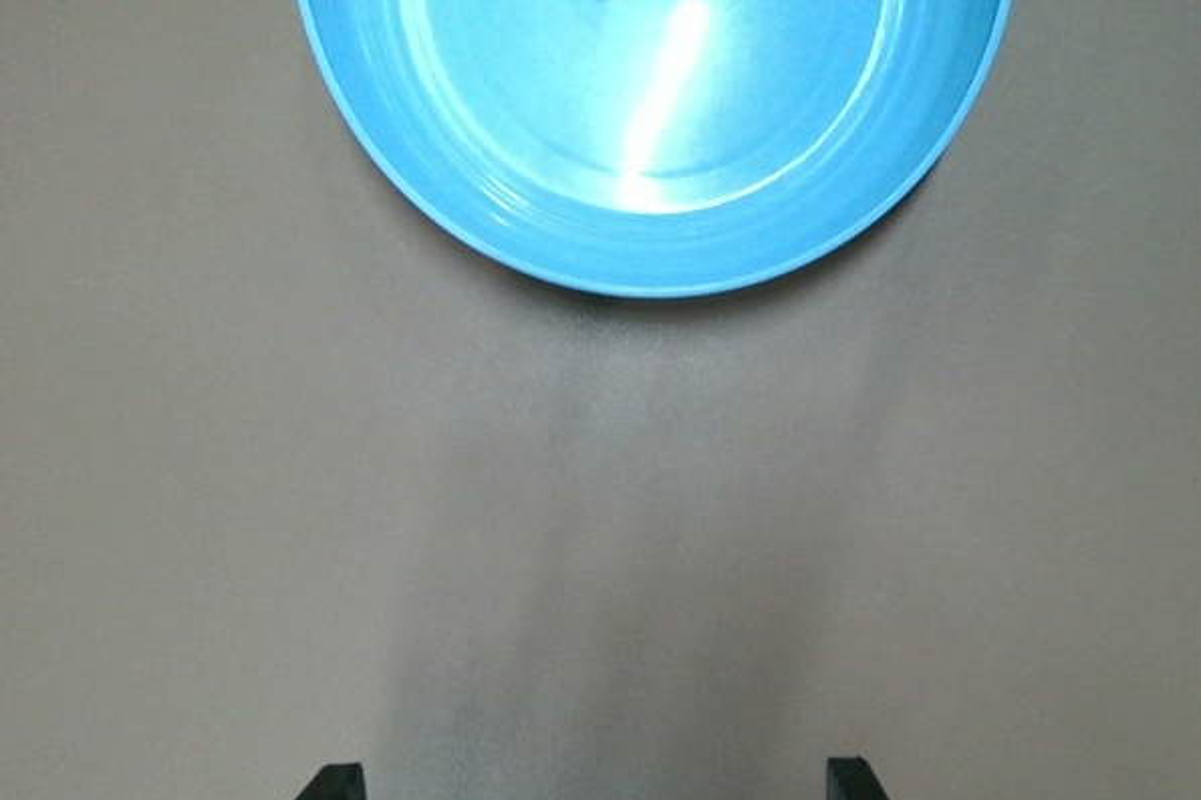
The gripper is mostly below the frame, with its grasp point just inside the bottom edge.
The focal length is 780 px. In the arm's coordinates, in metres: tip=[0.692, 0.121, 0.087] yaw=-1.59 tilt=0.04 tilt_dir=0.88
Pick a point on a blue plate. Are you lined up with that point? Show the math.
Blue plate: at (611, 146)
Going straight down, the gripper lands at: (621, 643)
Offset right in the picture ≈ -0.001 m
Offset up in the picture ≈ 0.155 m
Picture right, in the arm's axes = (cos(yaw), sin(yaw)) = (cos(-1.59), sin(-1.59)) = (-0.019, -1.000)
Picture up, in the arm's axes = (-sin(yaw), cos(yaw)) = (1.000, -0.019)
Move = offset right · picture right + offset up · picture up = -0.001 · (-0.019, -1.000) + 0.155 · (1.000, -0.019) = (0.155, -0.002) m
Target = tip + move = (0.692, 0.121) + (0.155, -0.002) = (0.847, 0.119) m
Length of the move = √(0.155² + (-0.002)²) = 0.155 m
Lined up (within 0.02 m)? 0.155 ≥ 0.02, so no
